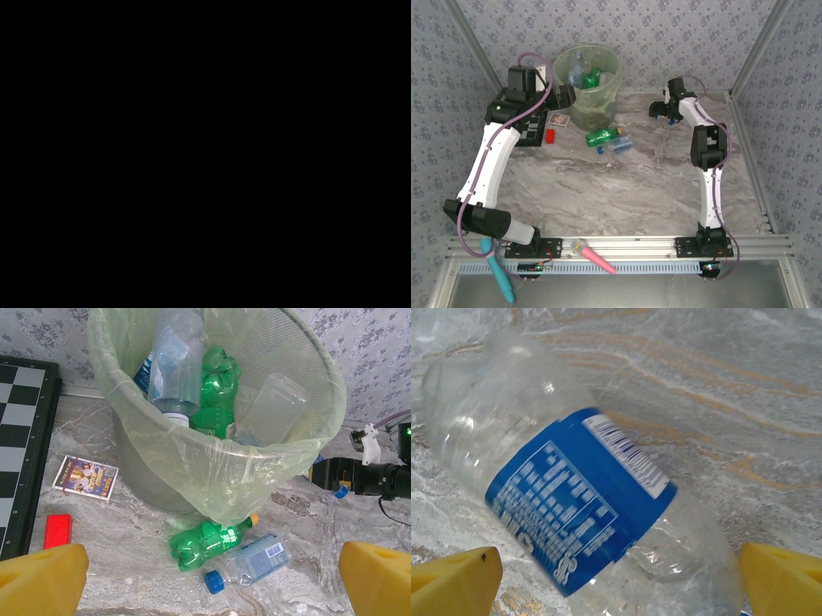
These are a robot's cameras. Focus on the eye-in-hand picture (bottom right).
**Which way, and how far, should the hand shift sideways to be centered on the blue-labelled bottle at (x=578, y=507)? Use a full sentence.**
Taken left-right from the claw, the blue-labelled bottle at (x=578, y=507) is located 1.2 cm to the left.

